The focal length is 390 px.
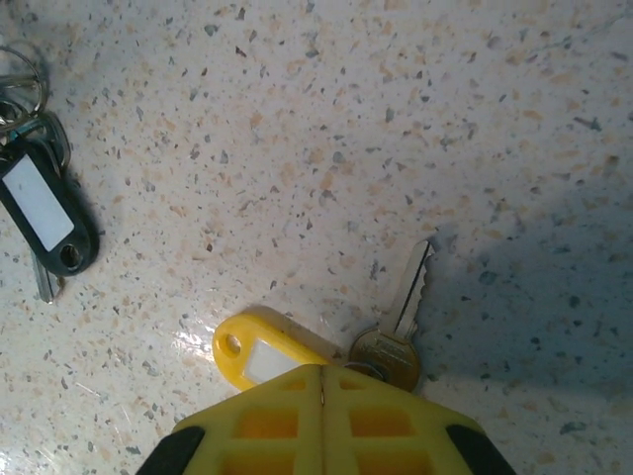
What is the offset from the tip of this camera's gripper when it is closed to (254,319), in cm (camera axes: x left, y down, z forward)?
(1.9, -1.4, 1.2)

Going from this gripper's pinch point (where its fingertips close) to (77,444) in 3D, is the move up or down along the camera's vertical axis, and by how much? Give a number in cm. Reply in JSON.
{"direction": "down", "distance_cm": 3.4}

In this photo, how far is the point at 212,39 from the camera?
107 millimetres

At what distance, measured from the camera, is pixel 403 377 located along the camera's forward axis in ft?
0.303

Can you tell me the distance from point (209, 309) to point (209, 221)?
25 mm

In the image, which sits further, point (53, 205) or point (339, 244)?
point (53, 205)

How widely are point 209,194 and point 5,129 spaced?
0.077 meters

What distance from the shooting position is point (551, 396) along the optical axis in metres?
0.084

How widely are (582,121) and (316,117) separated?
59mm

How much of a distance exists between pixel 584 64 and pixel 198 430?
0.102 m

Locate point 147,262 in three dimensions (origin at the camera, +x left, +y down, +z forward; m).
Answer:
(0.052, 0.006, 0.117)

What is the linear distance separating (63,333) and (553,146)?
0.153 meters

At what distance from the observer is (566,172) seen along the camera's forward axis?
8.2cm

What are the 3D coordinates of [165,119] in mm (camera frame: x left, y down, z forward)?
(45, -36, 113)

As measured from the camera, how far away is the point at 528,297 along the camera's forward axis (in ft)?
0.279

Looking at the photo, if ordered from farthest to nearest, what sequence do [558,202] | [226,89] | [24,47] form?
[24,47] → [226,89] → [558,202]

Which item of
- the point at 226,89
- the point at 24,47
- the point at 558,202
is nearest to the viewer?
the point at 558,202

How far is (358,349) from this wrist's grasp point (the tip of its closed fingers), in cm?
1.2

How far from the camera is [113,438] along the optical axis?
12.5cm

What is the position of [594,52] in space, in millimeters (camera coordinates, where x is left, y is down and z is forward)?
(-57, -39, 79)

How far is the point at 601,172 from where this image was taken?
8.0 cm

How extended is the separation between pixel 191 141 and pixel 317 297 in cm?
5.7

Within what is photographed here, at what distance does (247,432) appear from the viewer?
2.84 inches

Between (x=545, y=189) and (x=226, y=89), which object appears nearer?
(x=545, y=189)

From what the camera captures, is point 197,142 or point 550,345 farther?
point 197,142

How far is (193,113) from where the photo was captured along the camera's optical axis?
11.0 centimetres

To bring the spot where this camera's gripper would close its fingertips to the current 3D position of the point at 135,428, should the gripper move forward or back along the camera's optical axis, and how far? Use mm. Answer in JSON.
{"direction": "forward", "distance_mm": 29}
